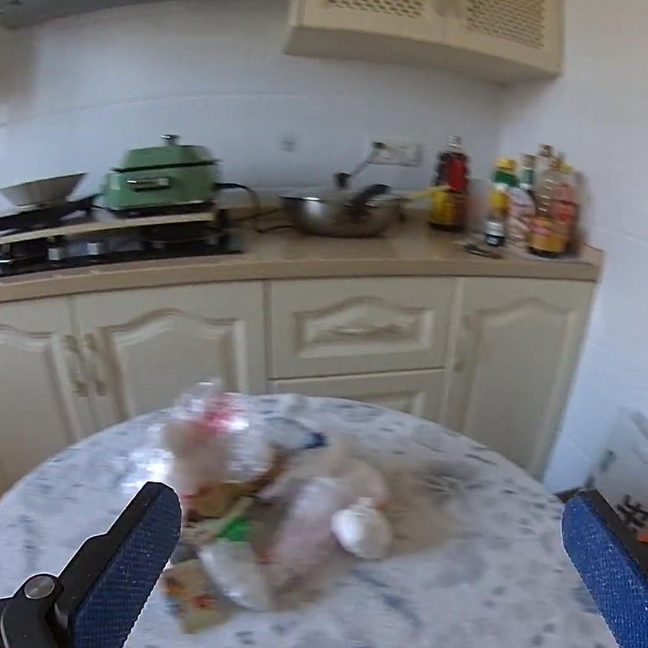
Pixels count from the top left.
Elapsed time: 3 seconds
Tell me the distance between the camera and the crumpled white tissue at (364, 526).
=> ~0.334 m.
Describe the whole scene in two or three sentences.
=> A round, speckled table stands in a kitchen with a pile of crumpled plastic, white scraps and other litter on it. Behind it, cream cabinets support a counter with a stove, a green lidded cooker, a metal pan and a group of bottles. Two blue-padded gripper fingers reach in from the lower left and right.
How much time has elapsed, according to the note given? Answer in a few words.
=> 3 seconds
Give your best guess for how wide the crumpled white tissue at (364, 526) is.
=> ~0.042 m.
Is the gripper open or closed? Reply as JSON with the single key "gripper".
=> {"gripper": "open"}
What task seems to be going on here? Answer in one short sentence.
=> The gripper seems to be clearing a pile of litter off the table.
